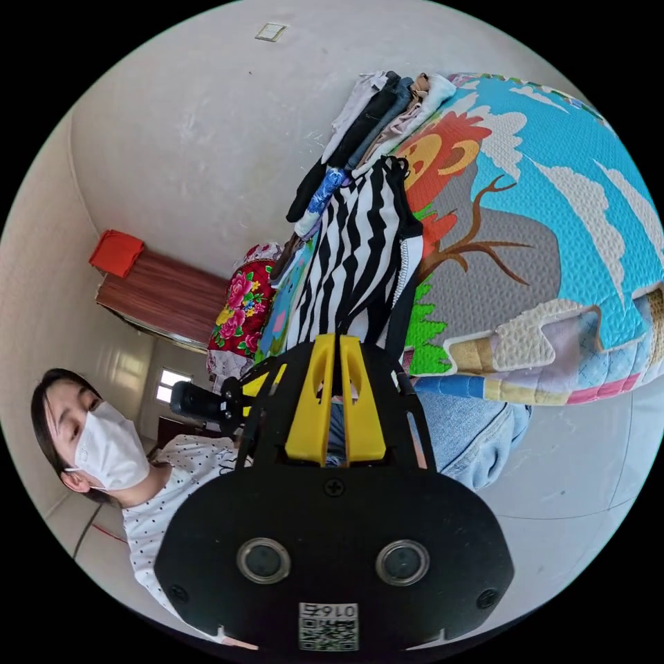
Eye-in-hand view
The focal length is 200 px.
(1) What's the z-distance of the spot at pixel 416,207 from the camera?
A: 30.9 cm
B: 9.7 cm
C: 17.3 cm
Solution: A: 30.9 cm
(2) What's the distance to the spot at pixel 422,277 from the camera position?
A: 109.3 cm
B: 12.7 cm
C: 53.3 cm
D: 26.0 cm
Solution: D: 26.0 cm
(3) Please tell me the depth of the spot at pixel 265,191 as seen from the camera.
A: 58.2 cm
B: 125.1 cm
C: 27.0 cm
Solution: B: 125.1 cm
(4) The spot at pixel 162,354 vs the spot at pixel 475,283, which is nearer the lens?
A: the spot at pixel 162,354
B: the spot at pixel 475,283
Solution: B: the spot at pixel 475,283
